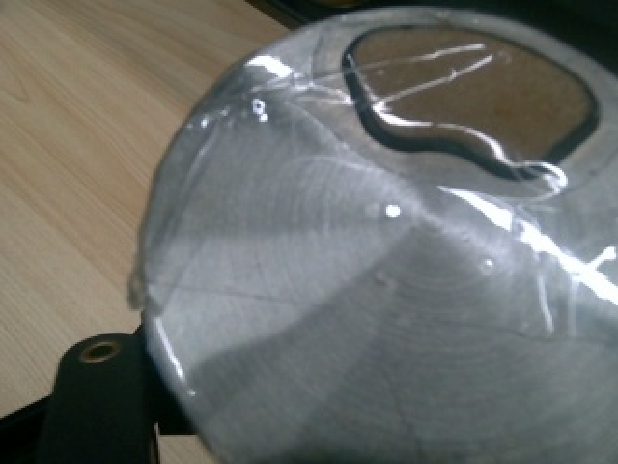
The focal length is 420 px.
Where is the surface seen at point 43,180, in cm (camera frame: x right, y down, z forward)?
(-15.5, -3.0, 25.2)

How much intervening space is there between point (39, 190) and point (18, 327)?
79 mm

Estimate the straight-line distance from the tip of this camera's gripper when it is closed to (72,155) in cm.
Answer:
22.0

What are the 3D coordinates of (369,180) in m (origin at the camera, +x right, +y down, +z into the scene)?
(0.026, -0.022, 0.177)

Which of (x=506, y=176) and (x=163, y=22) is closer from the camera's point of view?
(x=506, y=176)

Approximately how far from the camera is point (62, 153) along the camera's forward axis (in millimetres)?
258

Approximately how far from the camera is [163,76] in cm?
28.0

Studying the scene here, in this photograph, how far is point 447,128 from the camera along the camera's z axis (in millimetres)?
186

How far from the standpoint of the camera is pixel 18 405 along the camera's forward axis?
20.6 centimetres

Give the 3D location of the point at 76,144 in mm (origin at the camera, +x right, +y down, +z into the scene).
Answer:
(-141, -54, 261)

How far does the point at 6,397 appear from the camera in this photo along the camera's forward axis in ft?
0.681

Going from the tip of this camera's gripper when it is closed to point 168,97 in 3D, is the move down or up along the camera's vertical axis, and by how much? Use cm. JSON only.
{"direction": "up", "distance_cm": 9.3}

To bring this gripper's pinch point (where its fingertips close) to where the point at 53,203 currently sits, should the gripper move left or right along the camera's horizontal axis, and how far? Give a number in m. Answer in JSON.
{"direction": "left", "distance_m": 0.160}

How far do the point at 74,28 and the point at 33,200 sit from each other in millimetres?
134

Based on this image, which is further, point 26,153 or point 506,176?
point 26,153

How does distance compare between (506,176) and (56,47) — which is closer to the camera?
(506,176)

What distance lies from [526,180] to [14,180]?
0.276 m

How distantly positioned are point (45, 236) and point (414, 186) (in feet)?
0.660

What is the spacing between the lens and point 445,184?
0.176 m

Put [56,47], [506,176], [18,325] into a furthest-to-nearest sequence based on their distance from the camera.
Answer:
[56,47], [18,325], [506,176]

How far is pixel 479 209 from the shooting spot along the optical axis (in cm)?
17.1

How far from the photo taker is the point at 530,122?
184 mm

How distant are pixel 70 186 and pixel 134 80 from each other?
0.270 ft

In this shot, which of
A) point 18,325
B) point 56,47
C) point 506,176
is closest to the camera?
point 506,176

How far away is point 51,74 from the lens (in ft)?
0.928

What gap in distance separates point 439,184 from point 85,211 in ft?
0.636

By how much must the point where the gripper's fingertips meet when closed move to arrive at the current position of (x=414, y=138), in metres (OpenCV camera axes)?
(0.033, -0.048, 0.074)
